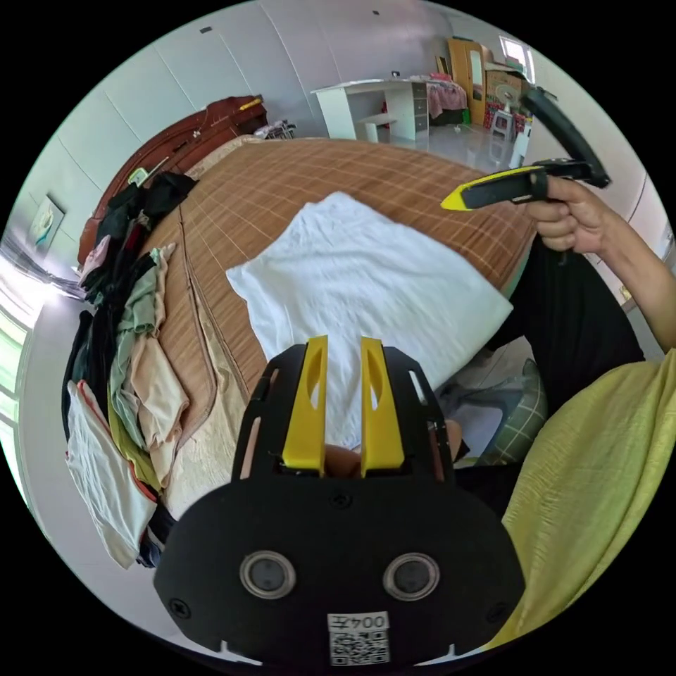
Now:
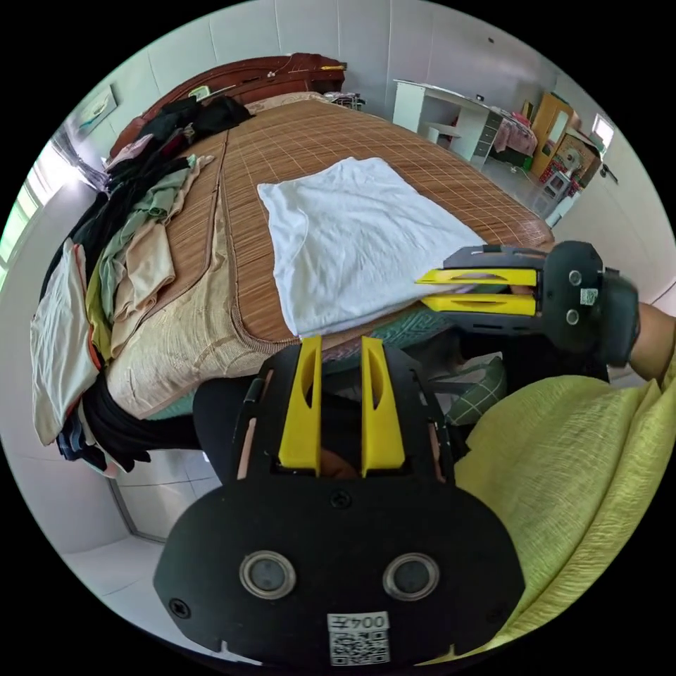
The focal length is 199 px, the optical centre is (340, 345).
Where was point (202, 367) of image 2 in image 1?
hidden
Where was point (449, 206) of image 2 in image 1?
[430, 220]
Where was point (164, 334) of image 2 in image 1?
[207, 472]
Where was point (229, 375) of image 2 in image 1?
hidden
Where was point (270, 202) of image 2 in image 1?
[244, 293]
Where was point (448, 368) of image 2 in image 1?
[478, 363]
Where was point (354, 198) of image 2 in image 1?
[330, 256]
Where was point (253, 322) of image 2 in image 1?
hidden
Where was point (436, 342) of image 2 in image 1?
hidden
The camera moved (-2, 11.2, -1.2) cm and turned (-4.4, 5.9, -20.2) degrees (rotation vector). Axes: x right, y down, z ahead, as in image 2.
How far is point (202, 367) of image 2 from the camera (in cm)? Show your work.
In image 1: hidden, so can't triangulate
Depth by eye ≈ 24.3 cm
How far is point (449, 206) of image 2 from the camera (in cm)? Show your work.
In image 1: (430, 220)
Lens distortion: too large to triangulate
Depth by eye ≈ 35.7 cm
